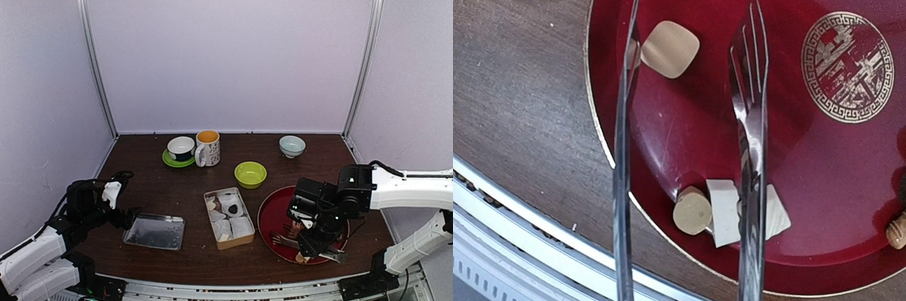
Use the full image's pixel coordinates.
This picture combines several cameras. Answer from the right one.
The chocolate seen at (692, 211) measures 0.024 m across.
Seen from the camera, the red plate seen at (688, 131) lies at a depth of 0.157 m.
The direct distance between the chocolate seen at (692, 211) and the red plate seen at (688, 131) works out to 0.046 m.
